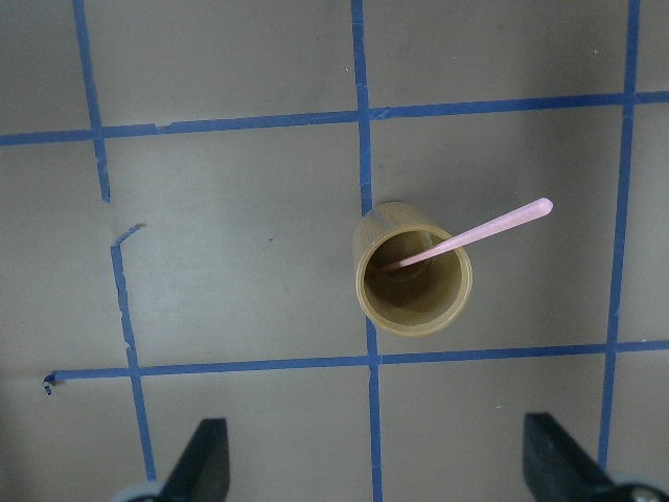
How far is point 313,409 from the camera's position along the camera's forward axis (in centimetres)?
50.2

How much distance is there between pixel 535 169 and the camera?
0.444 meters

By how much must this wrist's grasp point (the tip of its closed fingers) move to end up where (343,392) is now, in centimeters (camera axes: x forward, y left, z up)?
(33.8, 0.8, -8.9)

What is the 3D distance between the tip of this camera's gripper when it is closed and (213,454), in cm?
5.5

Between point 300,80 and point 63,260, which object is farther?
point 63,260

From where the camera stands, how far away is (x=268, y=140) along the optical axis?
1.450 ft

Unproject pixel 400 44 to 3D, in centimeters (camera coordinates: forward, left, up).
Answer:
(42.1, -5.2, 17.7)

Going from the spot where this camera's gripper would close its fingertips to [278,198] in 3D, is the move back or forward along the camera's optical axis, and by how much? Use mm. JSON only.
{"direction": "forward", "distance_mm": 294}

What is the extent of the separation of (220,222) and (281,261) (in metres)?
0.070

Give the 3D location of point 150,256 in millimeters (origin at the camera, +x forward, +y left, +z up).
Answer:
(469, 185, -9)

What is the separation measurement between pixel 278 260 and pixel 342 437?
0.202 m

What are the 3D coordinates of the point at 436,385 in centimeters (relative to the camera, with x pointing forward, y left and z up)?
(49.4, -9.8, -14.1)

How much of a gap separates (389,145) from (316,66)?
0.095 meters

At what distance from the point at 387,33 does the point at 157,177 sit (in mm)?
245

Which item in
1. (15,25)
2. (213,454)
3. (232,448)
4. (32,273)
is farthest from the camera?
(232,448)

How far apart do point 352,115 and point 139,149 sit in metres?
0.199

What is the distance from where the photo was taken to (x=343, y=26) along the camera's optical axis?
419 millimetres

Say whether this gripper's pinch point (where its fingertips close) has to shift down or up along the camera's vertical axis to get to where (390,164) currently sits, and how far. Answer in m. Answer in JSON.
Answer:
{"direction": "up", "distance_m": 0.136}

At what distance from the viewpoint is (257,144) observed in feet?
1.453

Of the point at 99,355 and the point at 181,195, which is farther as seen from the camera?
the point at 99,355

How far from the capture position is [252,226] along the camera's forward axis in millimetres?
460

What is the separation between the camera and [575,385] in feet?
1.612

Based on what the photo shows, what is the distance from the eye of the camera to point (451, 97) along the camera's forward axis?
0.431 meters

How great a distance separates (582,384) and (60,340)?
1.752 ft

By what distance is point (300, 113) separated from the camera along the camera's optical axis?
43.6 cm

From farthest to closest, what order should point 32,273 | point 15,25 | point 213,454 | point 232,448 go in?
point 232,448
point 32,273
point 15,25
point 213,454

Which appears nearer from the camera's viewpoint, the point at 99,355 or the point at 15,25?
the point at 15,25
